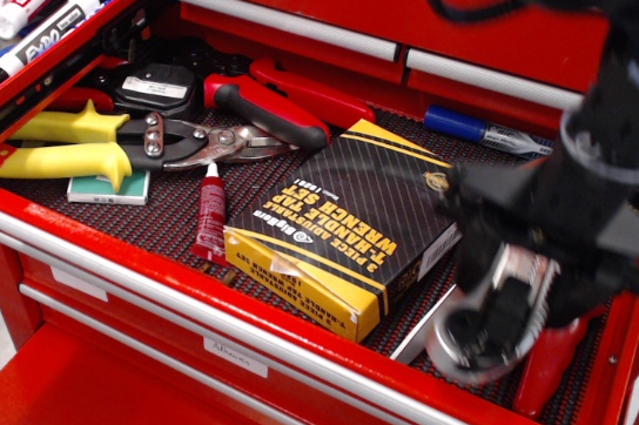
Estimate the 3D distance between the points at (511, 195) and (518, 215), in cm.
2.1
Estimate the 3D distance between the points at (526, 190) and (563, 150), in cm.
3.5
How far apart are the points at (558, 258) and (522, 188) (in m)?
0.04
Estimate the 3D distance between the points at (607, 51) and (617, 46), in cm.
1.3
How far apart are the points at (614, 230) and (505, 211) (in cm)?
4.4
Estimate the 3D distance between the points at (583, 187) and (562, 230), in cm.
2.6
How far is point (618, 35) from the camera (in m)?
0.24
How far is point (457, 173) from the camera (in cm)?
30.0
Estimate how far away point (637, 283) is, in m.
0.30
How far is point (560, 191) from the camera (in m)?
0.27
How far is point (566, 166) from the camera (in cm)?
26.3
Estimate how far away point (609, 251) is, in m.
0.28
